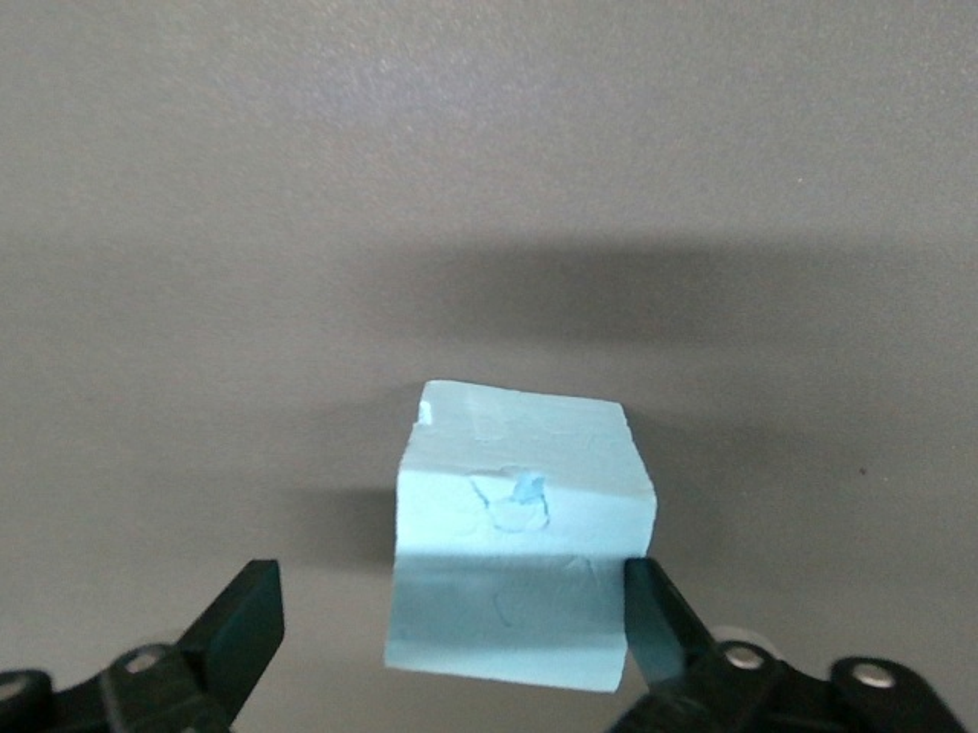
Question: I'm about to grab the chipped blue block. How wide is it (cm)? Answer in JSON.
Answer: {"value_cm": 6.0}

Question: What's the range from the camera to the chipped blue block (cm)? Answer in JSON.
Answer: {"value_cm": 13.8}

